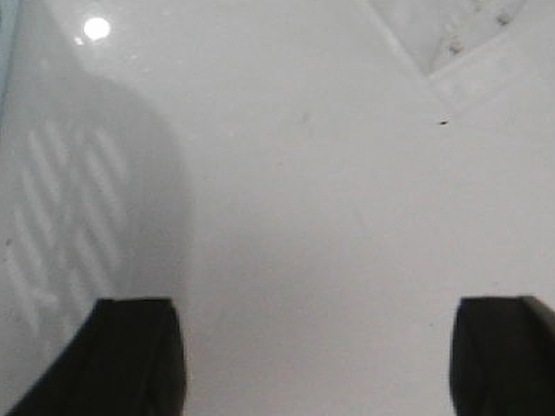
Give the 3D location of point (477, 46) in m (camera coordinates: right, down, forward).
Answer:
(0.107, -0.086, 0.361)

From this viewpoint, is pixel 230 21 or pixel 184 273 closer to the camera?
pixel 184 273

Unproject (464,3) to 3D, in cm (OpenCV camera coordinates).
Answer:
(10.2, -11.2, 36.9)

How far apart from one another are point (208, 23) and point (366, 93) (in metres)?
0.09

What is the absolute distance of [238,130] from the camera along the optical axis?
34.4 centimetres

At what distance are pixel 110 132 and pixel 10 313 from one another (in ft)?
0.31

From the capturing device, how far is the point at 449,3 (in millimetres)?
369

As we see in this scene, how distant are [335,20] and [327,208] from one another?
10.5 cm

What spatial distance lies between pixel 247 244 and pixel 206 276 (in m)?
0.02

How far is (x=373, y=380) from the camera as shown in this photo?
312 mm

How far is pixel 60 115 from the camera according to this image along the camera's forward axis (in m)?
0.34

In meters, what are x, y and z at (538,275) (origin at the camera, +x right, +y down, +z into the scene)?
(0.124, 0.032, 0.327)

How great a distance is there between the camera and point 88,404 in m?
0.09

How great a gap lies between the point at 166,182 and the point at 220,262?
48 mm

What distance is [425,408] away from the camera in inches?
12.18

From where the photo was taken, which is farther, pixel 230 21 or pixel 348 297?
pixel 230 21

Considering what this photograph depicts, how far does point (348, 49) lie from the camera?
0.36 meters

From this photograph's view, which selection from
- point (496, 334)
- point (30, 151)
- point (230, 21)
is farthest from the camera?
point (230, 21)

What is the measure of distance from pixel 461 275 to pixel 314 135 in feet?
0.32

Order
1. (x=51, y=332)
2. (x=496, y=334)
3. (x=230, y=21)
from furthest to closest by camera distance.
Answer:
(x=230, y=21)
(x=51, y=332)
(x=496, y=334)

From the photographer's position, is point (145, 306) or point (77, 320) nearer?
point (145, 306)

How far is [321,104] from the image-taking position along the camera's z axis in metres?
0.35

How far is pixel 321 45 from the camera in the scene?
35.9 centimetres
